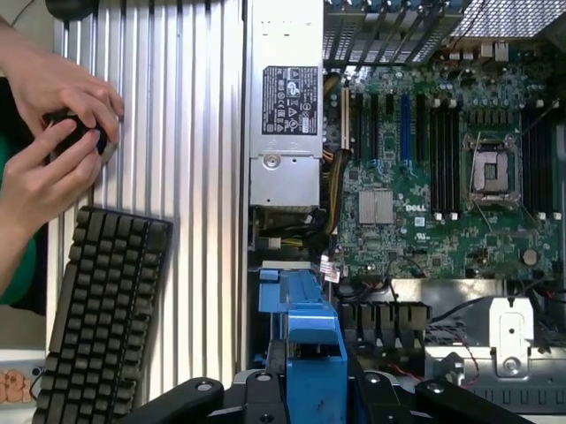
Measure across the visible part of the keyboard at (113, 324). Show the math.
Real span: about 11.7 cm
Endpoints: (57, 313), (147, 332)
Span in pixels = sqrt((147 - 57)^2 + (332 - 313)^2) = 92 px
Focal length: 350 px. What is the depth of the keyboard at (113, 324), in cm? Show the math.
Distance from the camera = focal length * real span / span in pixels = 350 * 11.7 / 92 = 44.5 cm
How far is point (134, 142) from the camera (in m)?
0.483
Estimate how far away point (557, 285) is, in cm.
44.3
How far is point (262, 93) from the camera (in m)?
0.314
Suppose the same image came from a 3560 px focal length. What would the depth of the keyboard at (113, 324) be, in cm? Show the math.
Distance from the camera = focal length * real span / span in pixels = 3560 * 11.7 / 92 = 452.7 cm
